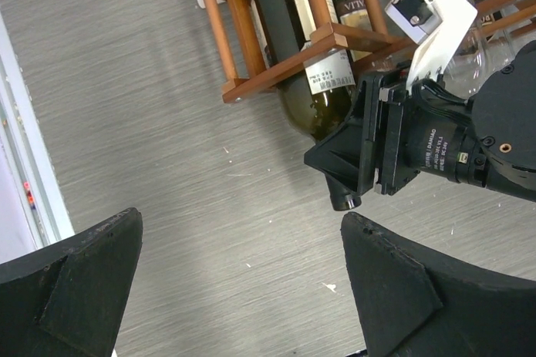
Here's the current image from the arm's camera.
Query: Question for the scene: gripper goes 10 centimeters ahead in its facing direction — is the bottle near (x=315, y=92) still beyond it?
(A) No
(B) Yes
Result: (B) Yes
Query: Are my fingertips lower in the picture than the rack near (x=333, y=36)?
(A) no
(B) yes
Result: (B) yes
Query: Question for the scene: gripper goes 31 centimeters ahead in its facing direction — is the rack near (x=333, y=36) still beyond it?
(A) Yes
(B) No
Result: (B) No
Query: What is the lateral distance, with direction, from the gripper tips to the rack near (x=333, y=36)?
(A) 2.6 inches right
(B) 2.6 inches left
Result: (A) 2.6 inches right
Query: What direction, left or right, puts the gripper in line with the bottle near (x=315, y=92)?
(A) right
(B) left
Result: (A) right
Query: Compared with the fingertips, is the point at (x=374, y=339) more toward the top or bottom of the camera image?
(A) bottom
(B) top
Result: (A) bottom
